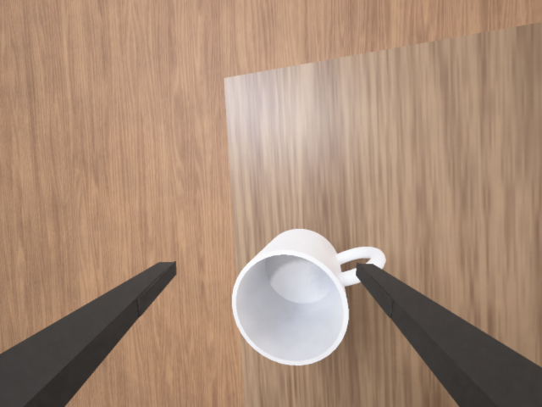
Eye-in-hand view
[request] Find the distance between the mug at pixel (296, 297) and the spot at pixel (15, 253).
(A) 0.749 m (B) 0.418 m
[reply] B
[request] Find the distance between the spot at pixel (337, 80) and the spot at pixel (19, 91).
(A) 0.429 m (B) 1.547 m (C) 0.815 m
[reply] A
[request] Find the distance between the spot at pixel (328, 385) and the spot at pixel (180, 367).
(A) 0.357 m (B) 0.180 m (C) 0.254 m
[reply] B
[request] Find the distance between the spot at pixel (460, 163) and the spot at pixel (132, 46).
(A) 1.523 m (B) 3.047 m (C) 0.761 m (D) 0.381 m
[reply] D
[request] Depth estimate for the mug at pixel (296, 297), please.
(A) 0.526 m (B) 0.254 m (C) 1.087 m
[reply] B
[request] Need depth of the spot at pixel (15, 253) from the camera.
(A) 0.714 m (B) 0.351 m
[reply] B
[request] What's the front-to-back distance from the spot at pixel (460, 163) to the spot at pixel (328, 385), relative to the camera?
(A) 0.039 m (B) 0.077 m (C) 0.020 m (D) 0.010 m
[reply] A
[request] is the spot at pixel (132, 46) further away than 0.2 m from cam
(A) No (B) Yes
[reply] B
